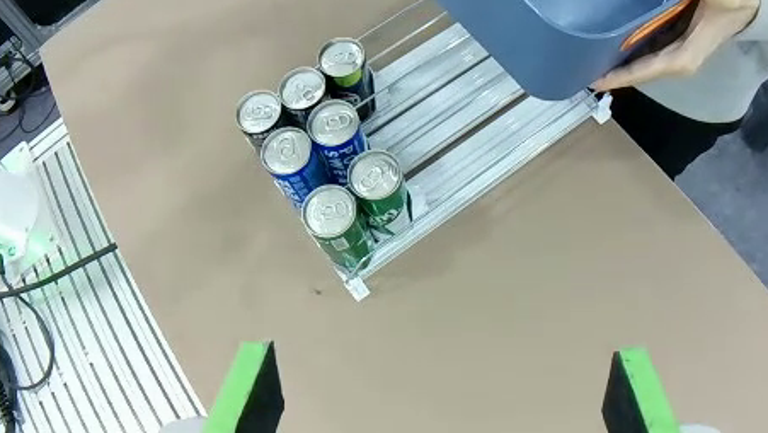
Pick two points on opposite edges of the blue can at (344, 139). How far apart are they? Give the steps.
True span: about 4.5 cm
Opposite edges: (319, 151), (361, 132)
Span in pixels = sqrt((361 - 319)^2 + (151 - 132)^2) = 46 px
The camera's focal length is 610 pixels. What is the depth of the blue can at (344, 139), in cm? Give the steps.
Distance = focal length * true span / span in pixels = 610 * 4.5 / 46 = 59.7 cm
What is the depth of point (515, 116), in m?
0.740
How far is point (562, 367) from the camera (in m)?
0.627
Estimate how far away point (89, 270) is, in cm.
83.9
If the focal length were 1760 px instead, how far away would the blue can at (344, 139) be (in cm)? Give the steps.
Distance = focal length * true span / span in pixels = 1760 * 4.5 / 46 = 172.2 cm
